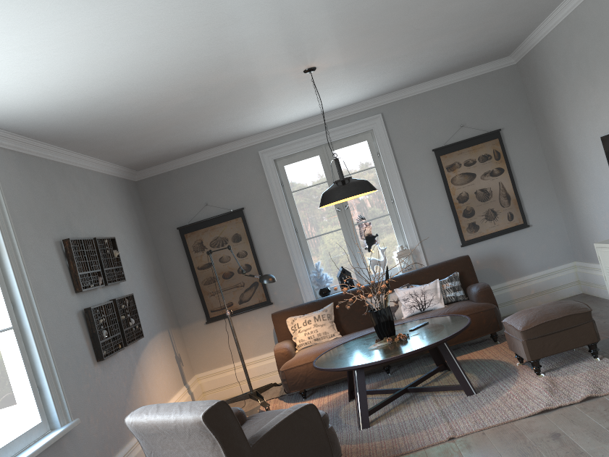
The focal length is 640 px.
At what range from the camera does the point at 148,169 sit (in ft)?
23.8

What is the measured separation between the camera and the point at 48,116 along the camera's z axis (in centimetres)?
434

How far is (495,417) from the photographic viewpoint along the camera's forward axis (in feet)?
13.3

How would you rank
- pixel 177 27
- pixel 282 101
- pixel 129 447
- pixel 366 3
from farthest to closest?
pixel 282 101
pixel 129 447
pixel 366 3
pixel 177 27

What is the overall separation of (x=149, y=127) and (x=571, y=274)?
475cm

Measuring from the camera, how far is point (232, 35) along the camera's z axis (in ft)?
12.6

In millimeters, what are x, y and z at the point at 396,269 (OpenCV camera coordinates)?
(1039, 459, 7220)

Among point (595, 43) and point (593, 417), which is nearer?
point (593, 417)

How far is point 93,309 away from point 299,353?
81.8 inches

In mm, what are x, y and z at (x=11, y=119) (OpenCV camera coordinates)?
(-1879, -697, 4190)

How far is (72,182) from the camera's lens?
547 centimetres

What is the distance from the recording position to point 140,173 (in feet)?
23.9

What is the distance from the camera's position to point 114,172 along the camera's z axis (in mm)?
6598

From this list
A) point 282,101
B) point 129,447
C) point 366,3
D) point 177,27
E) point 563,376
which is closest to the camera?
point 177,27

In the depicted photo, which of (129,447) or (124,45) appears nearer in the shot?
(124,45)

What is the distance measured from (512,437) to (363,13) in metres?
2.77

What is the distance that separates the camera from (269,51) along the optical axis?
4357 mm

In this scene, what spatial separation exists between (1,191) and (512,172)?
5.20m

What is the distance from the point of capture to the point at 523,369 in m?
4.86

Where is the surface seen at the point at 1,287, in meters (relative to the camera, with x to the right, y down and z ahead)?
(-1.84, 0.36, 3.94)

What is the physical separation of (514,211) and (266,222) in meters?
2.77

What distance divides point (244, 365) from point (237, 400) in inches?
13.5

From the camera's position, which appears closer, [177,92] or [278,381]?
[177,92]
